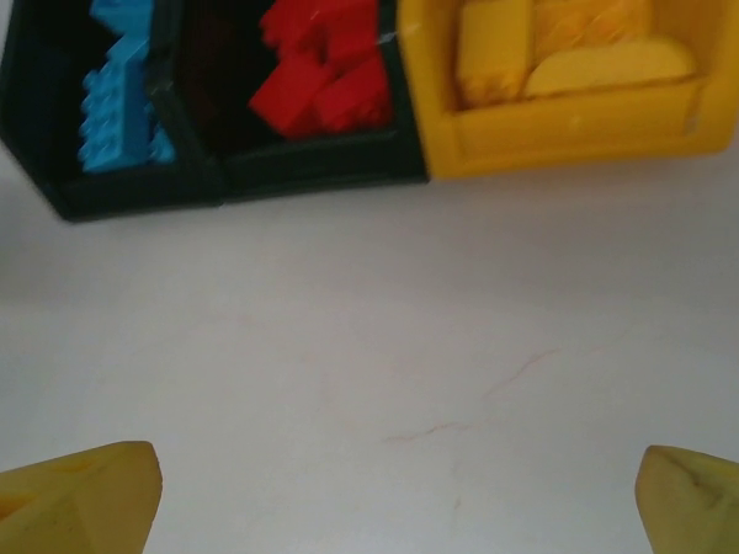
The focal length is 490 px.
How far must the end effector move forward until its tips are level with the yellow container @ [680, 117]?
Estimated 4.9in.
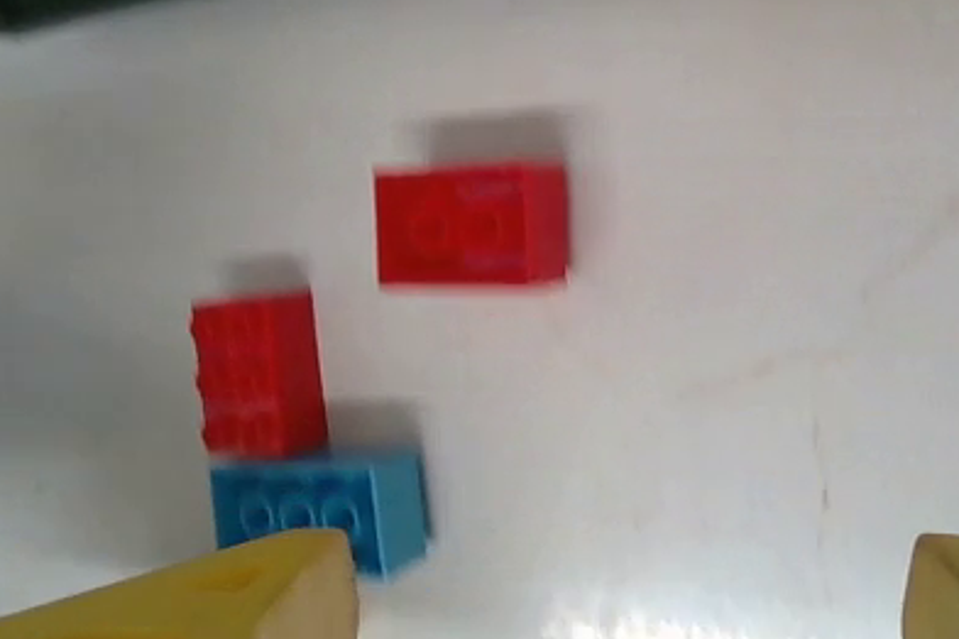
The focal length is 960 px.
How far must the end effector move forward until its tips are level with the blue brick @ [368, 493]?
Estimated 5.4in.
